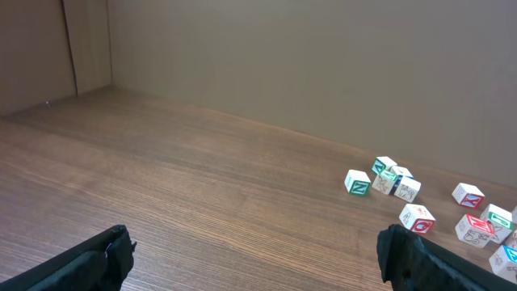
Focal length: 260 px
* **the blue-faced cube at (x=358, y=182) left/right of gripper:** right
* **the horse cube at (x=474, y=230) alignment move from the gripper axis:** 0.311 metres right / 0.201 metres down
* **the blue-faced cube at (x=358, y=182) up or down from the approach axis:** down
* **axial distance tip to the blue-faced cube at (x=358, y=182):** 0.293 metres
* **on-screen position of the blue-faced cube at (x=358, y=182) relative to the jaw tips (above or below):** above
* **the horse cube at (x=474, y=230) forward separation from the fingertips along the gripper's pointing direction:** 0.211 metres
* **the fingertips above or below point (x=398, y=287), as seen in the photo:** above
